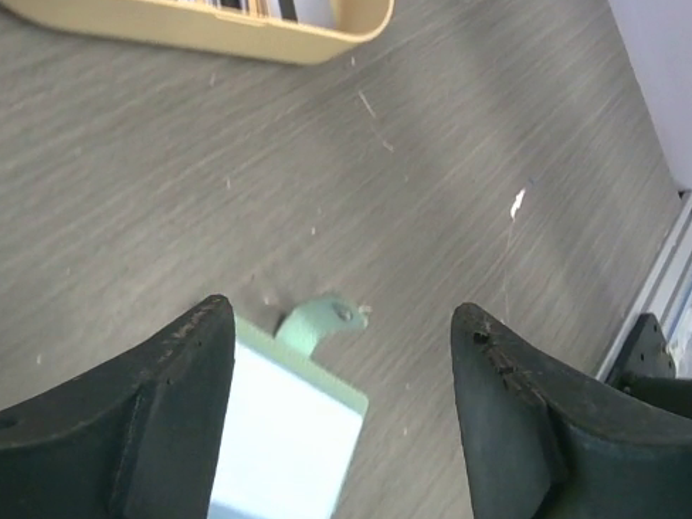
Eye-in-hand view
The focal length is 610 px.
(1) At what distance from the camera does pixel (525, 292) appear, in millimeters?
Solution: about 424 millimeters
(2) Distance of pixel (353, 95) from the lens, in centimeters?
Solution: about 33.4 centimeters
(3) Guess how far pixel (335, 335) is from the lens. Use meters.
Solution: about 0.307 meters
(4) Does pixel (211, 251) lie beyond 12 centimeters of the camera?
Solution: yes
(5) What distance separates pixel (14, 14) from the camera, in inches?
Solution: about 8.7 inches
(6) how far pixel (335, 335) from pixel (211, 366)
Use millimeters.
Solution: about 184 millimeters
